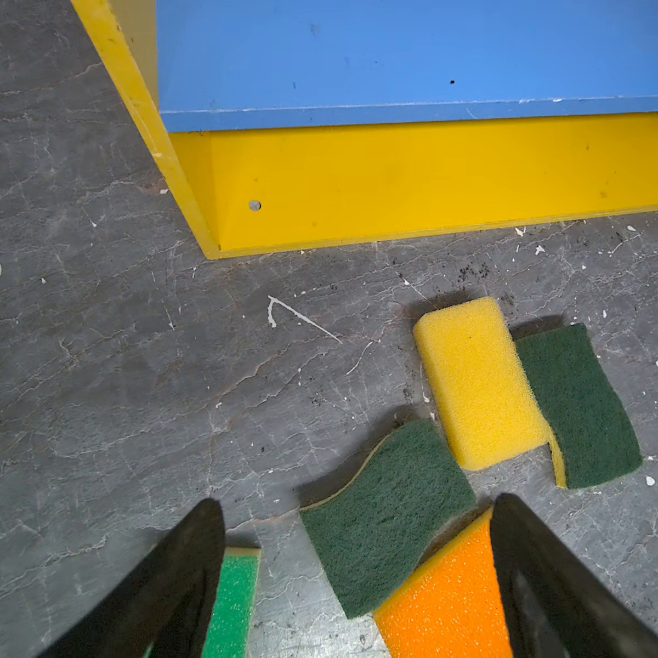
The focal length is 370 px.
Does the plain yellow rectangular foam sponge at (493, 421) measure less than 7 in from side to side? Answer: yes
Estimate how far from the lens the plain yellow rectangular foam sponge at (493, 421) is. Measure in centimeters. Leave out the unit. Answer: 27.2
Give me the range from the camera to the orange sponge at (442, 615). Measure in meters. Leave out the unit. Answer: 0.236
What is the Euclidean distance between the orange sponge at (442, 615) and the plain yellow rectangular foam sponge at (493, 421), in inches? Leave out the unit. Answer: 4.8
